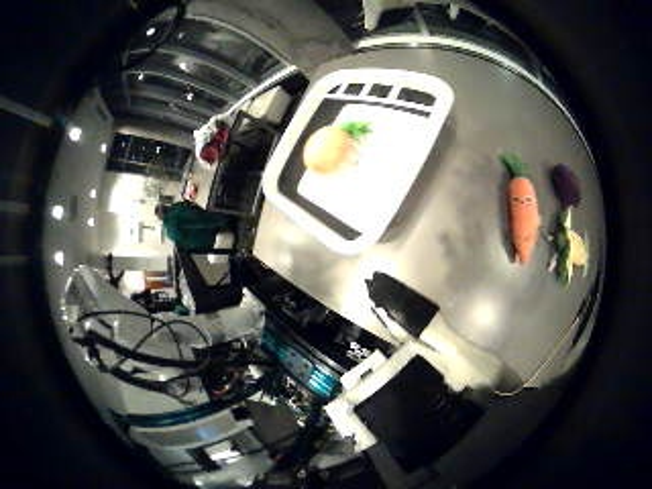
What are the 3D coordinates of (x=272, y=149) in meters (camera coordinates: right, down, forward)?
(-0.538, -0.950, 1.398)

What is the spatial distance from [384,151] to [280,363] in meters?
0.661

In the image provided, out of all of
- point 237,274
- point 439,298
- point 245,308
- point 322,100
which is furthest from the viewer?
point 237,274

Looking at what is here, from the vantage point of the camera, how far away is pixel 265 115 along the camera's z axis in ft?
4.409

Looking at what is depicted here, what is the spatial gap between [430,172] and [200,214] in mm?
2155

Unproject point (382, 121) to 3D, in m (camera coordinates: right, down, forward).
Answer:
(0.140, -0.290, 0.295)

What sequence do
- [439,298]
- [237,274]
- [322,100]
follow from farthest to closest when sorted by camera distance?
[237,274] > [322,100] > [439,298]

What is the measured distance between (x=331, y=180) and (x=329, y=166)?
8.5cm

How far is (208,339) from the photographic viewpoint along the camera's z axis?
0.311 metres

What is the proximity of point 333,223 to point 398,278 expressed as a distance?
180 mm

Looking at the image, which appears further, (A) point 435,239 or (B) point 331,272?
(B) point 331,272

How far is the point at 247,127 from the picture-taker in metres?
1.954

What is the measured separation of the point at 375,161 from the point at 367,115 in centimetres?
15.1

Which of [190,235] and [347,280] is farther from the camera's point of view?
[190,235]

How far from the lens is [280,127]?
1634mm

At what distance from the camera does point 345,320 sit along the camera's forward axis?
2.284 feet

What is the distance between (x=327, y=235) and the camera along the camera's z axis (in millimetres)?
263

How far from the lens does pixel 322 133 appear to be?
0.255 meters

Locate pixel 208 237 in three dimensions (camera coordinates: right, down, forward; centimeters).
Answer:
(-148.2, -4.9, 168.7)

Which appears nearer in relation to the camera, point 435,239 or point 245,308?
point 435,239

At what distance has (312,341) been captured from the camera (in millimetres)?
370

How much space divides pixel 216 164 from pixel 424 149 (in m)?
1.483

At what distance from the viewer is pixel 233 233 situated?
1.975 metres
